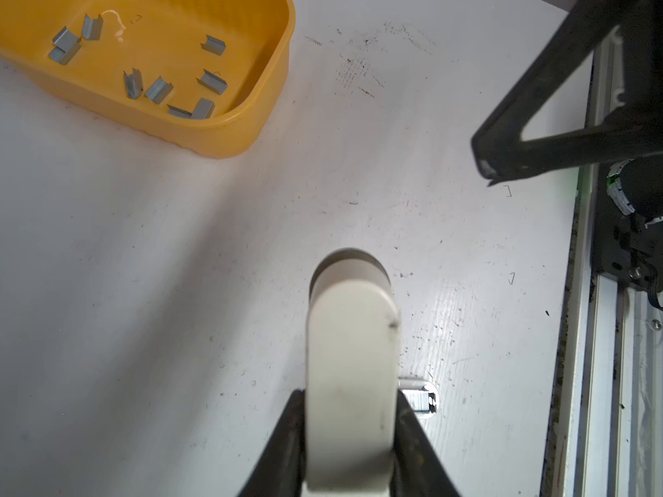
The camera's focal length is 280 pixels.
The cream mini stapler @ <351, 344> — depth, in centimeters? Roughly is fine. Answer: 7 centimeters
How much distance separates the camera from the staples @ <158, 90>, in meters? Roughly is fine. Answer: 0.28 meters
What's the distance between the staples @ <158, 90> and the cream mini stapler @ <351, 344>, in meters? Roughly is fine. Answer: 0.33 meters
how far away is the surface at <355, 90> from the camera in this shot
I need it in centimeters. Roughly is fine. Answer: 31 centimeters
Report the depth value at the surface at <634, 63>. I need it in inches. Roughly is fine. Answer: 3 inches
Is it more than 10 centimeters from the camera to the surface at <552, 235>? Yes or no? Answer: yes
